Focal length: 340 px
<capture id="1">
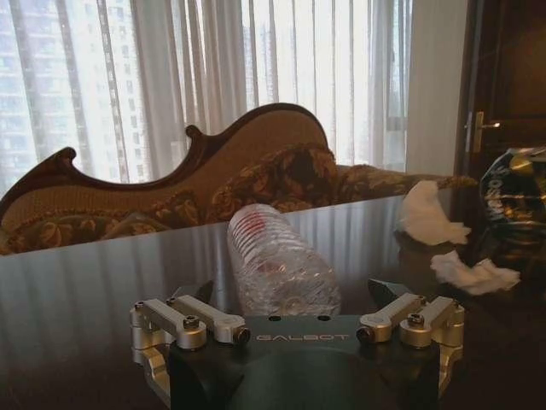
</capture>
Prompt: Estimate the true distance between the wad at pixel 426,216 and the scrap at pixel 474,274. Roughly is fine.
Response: roughly 6 inches

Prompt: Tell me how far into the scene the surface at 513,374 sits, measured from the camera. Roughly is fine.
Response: roughly 7 inches

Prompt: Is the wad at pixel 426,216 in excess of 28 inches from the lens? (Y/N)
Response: N

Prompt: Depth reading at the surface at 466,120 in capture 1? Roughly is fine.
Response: roughly 81 inches

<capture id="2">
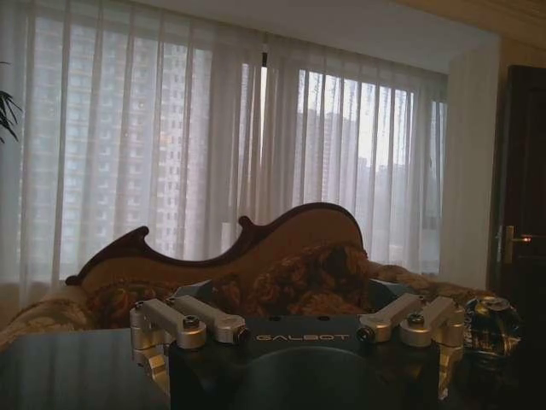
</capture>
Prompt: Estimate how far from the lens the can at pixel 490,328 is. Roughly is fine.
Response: roughly 23 inches

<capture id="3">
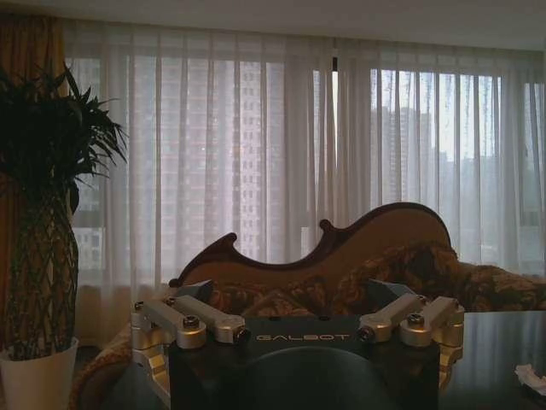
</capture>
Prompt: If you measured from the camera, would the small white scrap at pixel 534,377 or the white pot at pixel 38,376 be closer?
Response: the small white scrap

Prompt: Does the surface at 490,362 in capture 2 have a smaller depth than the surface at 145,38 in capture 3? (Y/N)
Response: Y

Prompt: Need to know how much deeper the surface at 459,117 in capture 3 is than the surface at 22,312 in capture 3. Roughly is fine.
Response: roughly 48 inches

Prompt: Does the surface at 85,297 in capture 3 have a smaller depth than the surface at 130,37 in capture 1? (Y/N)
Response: N

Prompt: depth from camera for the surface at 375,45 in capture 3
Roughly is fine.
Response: roughly 107 inches

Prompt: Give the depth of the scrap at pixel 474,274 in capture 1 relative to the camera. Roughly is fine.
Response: roughly 11 inches

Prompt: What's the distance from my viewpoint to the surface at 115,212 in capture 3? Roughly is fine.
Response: roughly 97 inches

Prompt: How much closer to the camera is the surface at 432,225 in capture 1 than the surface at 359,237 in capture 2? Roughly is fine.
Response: 71 inches

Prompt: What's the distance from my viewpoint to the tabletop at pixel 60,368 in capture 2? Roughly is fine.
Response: roughly 18 inches

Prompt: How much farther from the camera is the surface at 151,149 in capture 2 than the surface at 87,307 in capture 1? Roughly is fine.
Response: 83 inches

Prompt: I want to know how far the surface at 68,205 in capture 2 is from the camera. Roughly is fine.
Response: roughly 87 inches

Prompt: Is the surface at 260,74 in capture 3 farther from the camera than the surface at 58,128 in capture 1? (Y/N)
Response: Y

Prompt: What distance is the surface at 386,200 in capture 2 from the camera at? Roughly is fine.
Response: roughly 120 inches

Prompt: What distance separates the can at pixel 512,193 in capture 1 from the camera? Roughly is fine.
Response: roughly 17 inches

